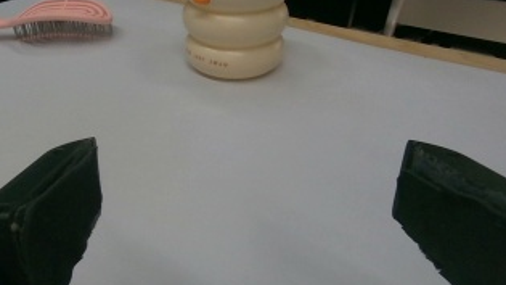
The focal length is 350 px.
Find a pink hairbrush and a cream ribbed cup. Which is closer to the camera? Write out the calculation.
Pink hairbrush: at (24, 21), depth ≈ 41.1 cm
Cream ribbed cup: at (236, 15), depth ≈ 30.2 cm
Comparison: 30.2 < 41.1
Closer to the camera: cream ribbed cup
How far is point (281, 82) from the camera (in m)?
0.338
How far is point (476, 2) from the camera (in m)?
1.383
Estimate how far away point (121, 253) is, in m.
0.188
